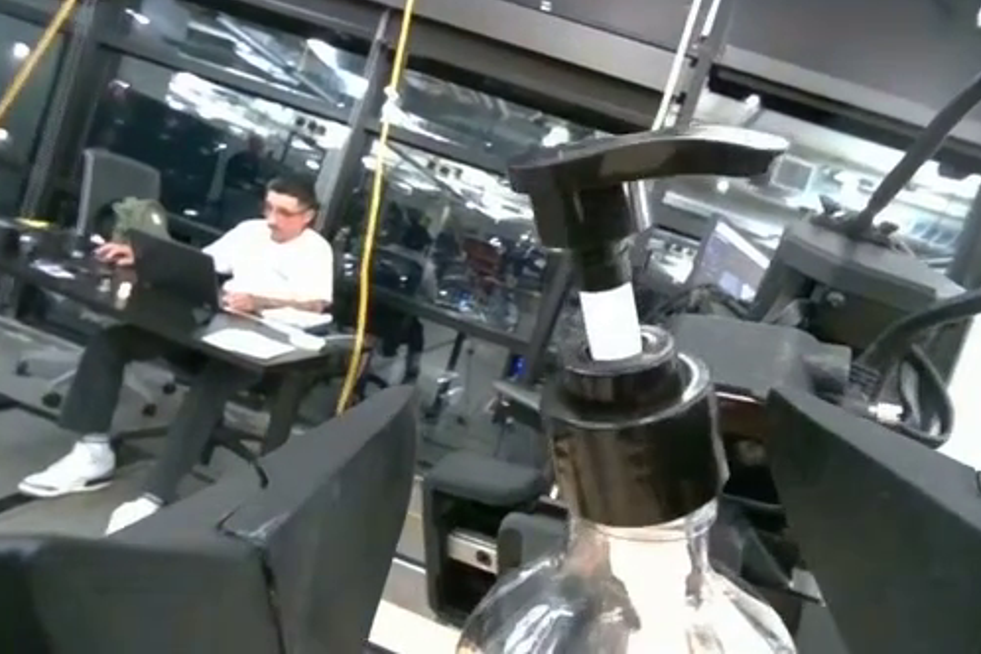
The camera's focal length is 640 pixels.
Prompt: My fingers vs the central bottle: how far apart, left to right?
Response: 0.8 cm right

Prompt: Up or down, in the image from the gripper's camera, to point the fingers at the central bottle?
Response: down

